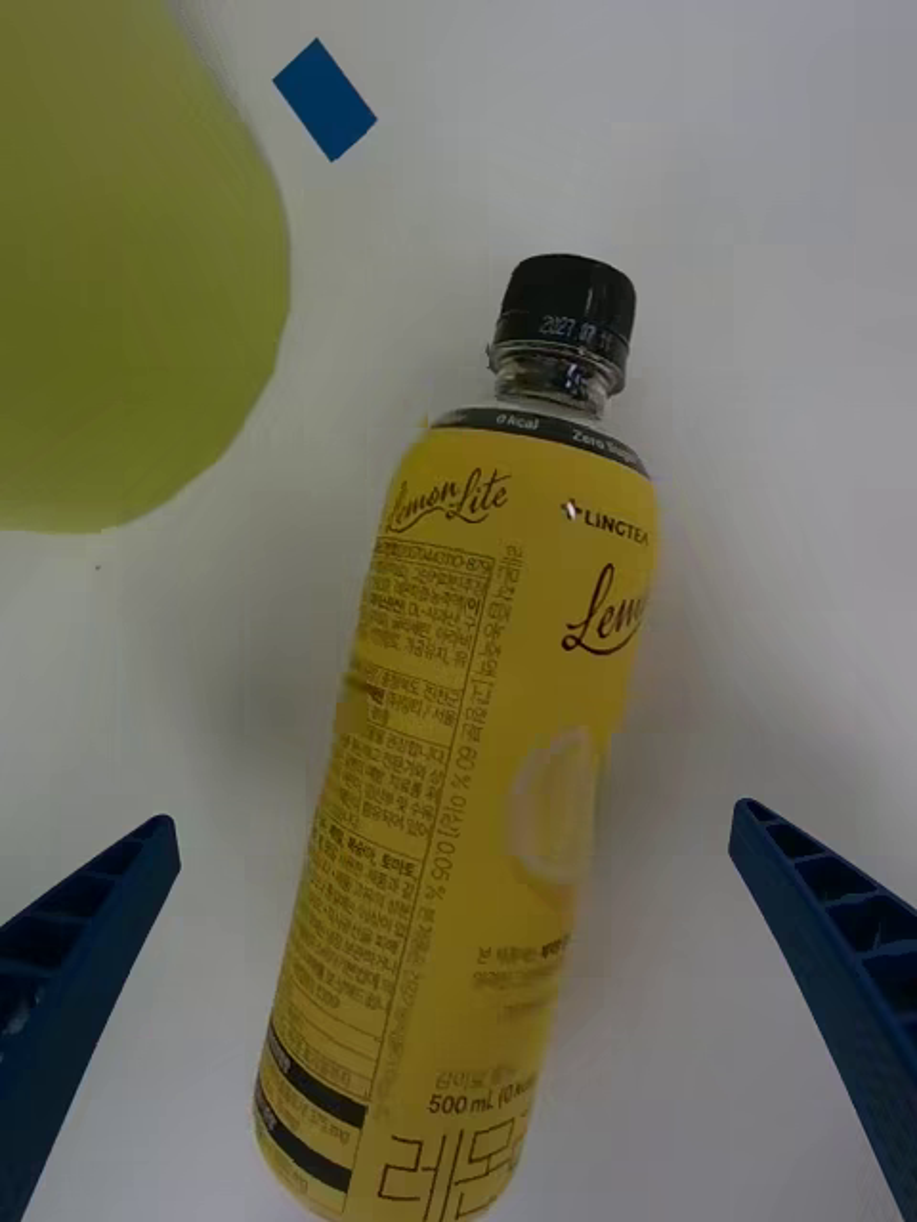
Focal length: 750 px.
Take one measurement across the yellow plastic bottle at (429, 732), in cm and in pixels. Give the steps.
True size ≈ 5.7 cm
Edges: (337, 712), (599, 771)
Size in pixels = √((599 − 337)² + (771 − 712)²) = 269 px
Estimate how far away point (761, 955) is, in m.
0.185
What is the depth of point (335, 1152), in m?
0.146
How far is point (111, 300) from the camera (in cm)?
16.4
